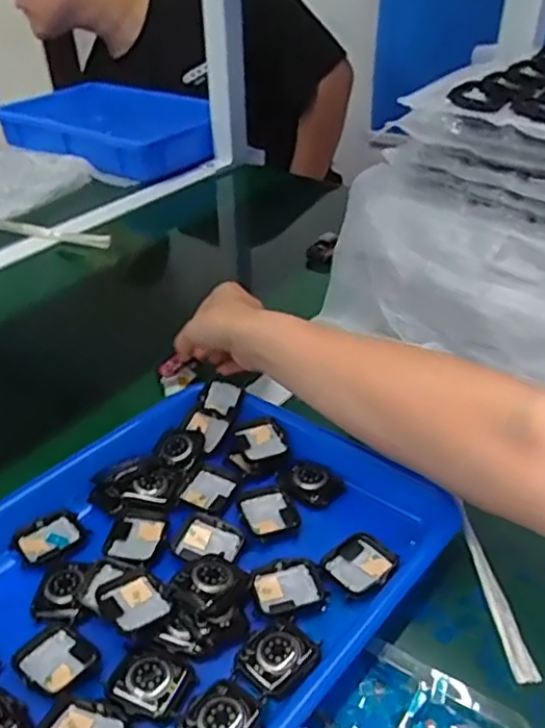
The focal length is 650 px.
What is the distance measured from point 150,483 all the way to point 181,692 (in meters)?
0.154

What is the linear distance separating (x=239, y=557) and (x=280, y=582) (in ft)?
0.107

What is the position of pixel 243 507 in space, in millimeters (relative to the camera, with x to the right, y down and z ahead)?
(-19, 99, 432)

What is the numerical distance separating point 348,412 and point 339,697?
17.4cm

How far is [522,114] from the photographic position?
1.622 feet

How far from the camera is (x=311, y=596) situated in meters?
0.371

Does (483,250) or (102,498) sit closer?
(102,498)

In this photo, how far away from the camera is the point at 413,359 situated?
1.317ft

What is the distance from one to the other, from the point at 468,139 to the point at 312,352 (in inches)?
8.32

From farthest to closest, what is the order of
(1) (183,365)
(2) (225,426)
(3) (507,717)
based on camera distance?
(1) (183,365) → (2) (225,426) → (3) (507,717)

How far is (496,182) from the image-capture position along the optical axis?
1.699ft

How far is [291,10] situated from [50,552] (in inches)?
34.88

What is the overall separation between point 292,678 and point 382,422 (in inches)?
6.37

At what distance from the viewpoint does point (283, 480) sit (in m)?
0.449

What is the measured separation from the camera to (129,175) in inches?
38.50

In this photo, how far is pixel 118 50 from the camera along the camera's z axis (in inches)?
44.97

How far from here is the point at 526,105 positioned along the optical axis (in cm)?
49.3

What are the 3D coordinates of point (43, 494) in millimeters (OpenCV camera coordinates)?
(-155, 89, 429)

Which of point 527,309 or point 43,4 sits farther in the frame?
point 43,4

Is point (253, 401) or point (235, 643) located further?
point (253, 401)

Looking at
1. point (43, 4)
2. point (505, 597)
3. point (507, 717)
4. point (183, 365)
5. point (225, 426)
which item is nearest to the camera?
point (507, 717)

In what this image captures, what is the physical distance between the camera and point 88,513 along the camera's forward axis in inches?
17.15

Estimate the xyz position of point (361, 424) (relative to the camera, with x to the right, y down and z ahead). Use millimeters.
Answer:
(58, 40, 415)
